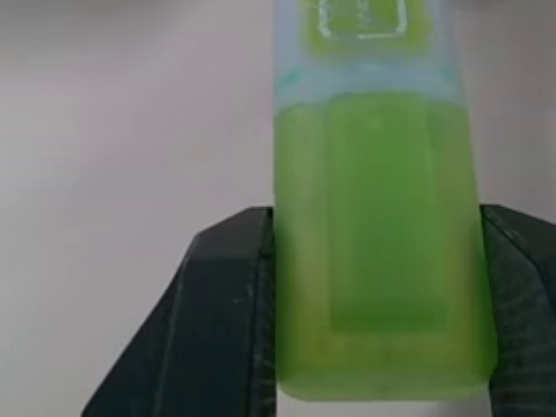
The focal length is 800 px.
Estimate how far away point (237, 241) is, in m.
0.082
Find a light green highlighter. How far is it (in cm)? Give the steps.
Pixel: (371, 59)
Edges: (274, 85), (460, 82)
Size in pixels = sqrt((460 - 274)^2 + (85 - 82)^2) = 186 px
Actual size ≈ 2.4 cm
Depth = focal length * actual size / size in pixels = 800 * 2.4 / 186 = 10.3 cm
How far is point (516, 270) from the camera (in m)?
0.080
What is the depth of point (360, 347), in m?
0.082
